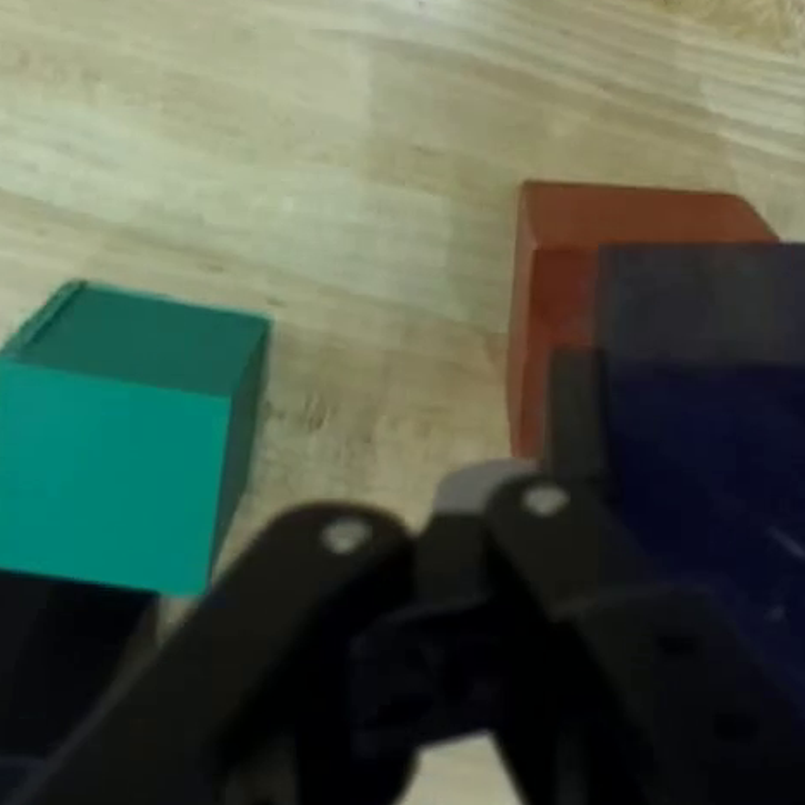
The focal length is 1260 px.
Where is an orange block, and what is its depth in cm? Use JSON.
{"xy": [574, 216], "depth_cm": 25.4}
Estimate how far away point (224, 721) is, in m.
0.09
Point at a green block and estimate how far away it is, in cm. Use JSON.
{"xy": [130, 371], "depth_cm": 24.2}
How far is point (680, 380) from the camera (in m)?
0.14
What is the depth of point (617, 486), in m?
0.14
